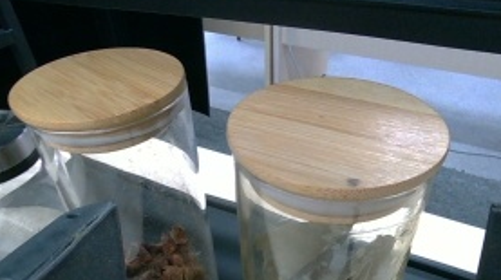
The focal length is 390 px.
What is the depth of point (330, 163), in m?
0.11
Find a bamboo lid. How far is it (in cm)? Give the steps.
Pixel: (339, 136)
Edges: (228, 133), (450, 146)
Span in the image = sqrt((450 - 228)^2 + (146 - 133)^2) = 222 px
Physical span: about 6.4 cm
Distance = focal length * physical span / span in the image = 390 * 6.4 / 222 = 11.2 cm
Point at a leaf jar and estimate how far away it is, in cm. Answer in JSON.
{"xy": [337, 244], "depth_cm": 11.7}
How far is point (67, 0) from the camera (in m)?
0.26
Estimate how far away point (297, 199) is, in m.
0.11
